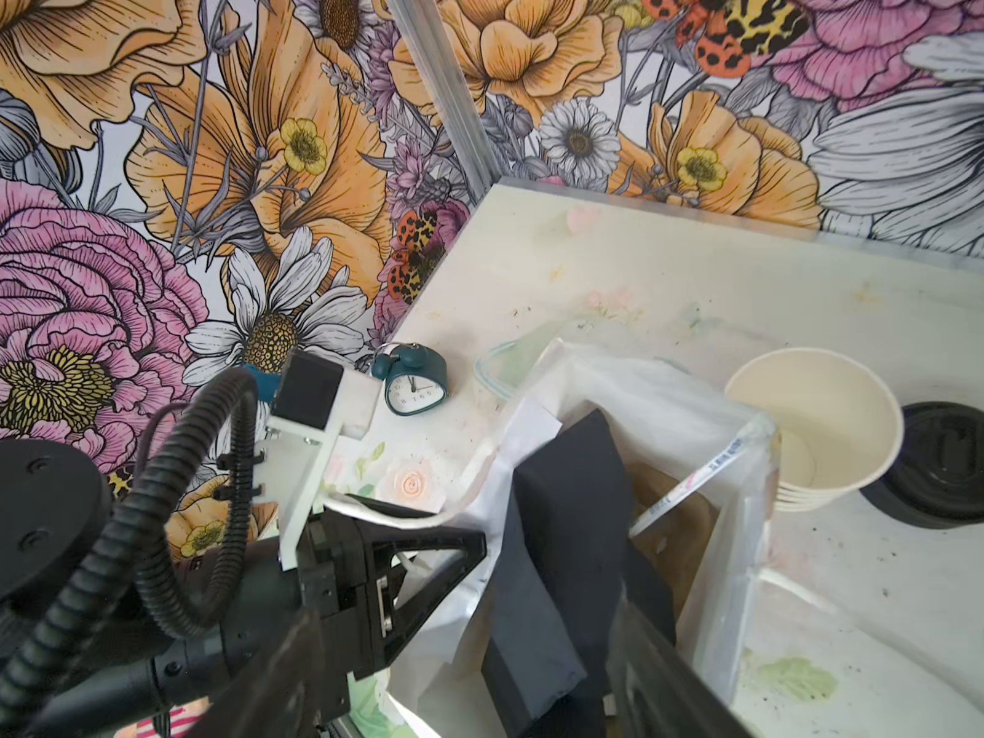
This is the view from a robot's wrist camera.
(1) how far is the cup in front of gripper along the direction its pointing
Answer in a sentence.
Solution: In the gripper's forward direction, the gap from the tips to the cup measures 176 millimetres.
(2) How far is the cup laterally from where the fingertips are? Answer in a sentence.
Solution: The arm's lateral step to align the jaws with the cup is 236 millimetres right.
